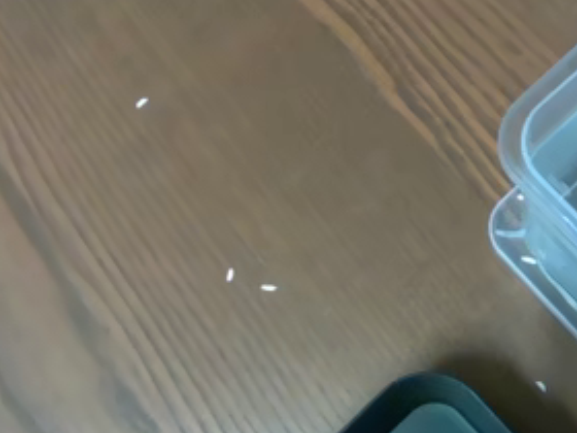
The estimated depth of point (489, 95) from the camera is 0.34 m.
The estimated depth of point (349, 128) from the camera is 0.35 m.
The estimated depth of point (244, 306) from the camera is 0.34 m.
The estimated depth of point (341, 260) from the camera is 0.33 m.
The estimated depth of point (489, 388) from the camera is 0.29 m.
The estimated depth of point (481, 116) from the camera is 0.34 m.
